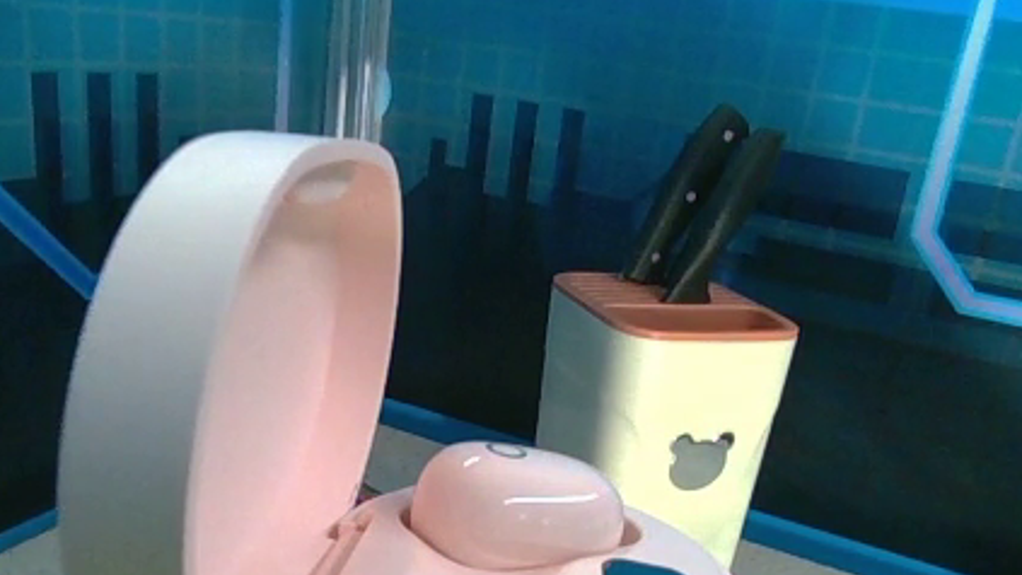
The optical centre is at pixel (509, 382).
**Provide the 3D position vector of the earbud in the camera's frame, axes x right, y down, z forward, in cm.**
(-0.1, 1.1, 8.4)

